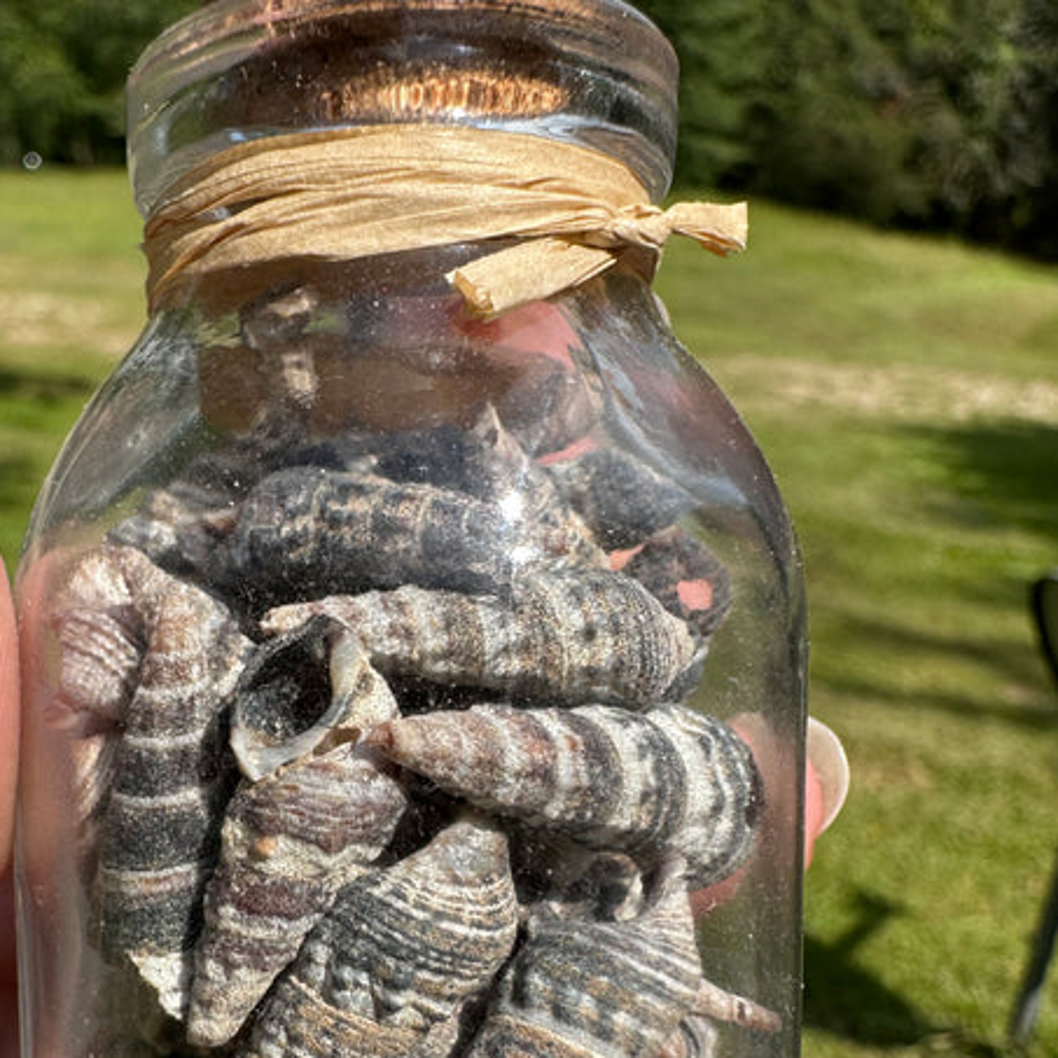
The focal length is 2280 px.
Lengthwise, the beige raffia ribbon seen at 426,209 comes in at around 0.029 m.
The true length of the brown and white shell seen at 166,790, not its pixel size, is 0.021 m.
The depth of the jar neck seen at 405,68 is 0.115 m.
